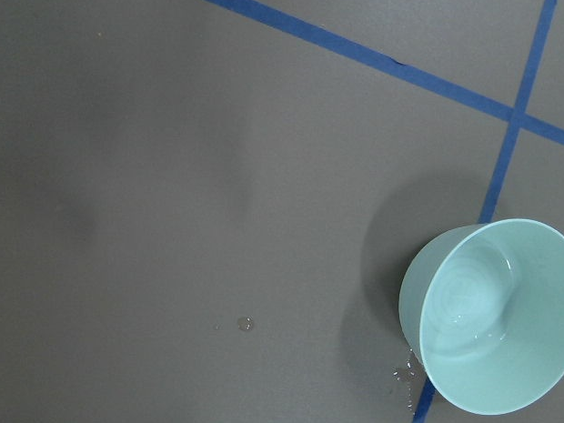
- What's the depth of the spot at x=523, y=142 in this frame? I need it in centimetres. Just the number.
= 28.9
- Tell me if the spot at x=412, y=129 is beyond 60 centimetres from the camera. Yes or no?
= no
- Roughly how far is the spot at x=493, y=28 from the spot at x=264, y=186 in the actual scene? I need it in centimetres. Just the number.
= 18.2
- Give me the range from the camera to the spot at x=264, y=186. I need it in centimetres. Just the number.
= 25.1
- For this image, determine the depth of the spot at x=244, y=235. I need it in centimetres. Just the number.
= 25.1
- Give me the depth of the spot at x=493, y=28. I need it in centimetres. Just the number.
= 27.4
